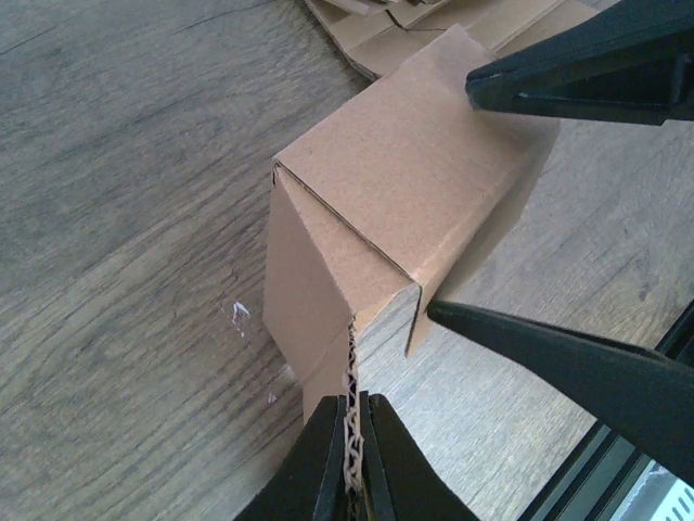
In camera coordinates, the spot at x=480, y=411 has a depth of 330 mm.
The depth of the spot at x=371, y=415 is 79 mm.
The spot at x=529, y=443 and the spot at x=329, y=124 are 321 mm apart.
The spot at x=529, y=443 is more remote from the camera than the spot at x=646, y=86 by 216 mm.
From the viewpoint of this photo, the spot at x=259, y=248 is 295 mm away.
